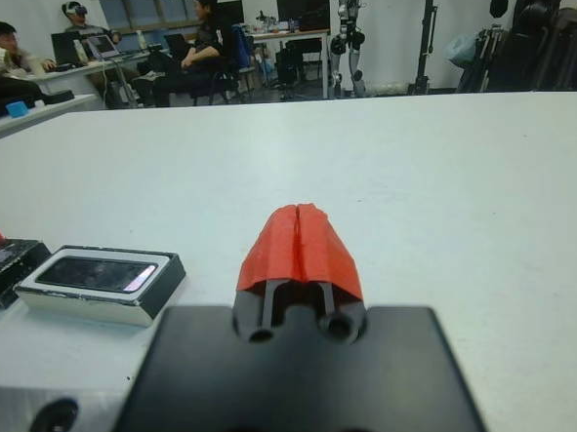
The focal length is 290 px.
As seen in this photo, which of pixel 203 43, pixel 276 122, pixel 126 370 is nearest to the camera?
pixel 126 370

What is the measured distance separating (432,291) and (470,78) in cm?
265.3

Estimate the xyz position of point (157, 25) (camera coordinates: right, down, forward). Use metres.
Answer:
(-1.571, -2.281, 3.700)

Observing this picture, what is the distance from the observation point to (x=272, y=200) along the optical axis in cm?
30.8

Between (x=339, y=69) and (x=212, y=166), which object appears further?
(x=339, y=69)

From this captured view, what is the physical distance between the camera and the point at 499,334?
0.15 meters

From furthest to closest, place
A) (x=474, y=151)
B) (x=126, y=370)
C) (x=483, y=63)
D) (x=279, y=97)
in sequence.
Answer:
(x=279, y=97)
(x=483, y=63)
(x=474, y=151)
(x=126, y=370)

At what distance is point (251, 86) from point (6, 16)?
2.17 m

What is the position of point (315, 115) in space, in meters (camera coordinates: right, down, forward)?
(0.051, -0.187, 0.559)

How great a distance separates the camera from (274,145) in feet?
1.47

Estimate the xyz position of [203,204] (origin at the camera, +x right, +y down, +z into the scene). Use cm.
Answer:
(-9.1, -1.2, 31.8)

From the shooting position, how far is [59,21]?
9.557ft

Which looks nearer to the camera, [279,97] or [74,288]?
[74,288]

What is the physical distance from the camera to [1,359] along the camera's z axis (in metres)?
0.17

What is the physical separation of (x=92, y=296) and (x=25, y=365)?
0.05 m

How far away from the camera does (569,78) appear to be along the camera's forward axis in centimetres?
162.0

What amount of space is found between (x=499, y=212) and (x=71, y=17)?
4093 mm

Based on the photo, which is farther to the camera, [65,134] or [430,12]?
[430,12]

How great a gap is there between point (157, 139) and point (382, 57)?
9.526 ft

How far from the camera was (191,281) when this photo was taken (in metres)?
0.22

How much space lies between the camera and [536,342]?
0.478 ft

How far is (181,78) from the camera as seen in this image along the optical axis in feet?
8.46

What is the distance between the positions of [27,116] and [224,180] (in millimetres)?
897
